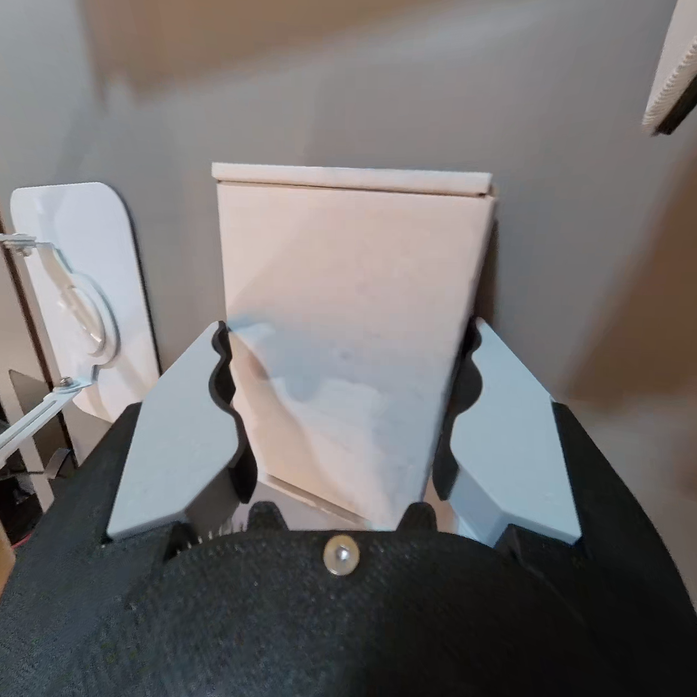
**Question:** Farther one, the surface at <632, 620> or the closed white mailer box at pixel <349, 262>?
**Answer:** Farther: the closed white mailer box at pixel <349, 262>

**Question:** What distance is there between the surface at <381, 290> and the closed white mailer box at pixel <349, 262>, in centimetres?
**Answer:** About 1.5 centimetres.

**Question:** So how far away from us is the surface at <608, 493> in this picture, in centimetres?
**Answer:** 6.4 centimetres.

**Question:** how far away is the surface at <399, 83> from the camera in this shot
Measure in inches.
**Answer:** About 5.3 inches.

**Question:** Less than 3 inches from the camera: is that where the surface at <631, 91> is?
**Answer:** Nope.

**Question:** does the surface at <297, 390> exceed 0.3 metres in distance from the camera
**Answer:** Nope.

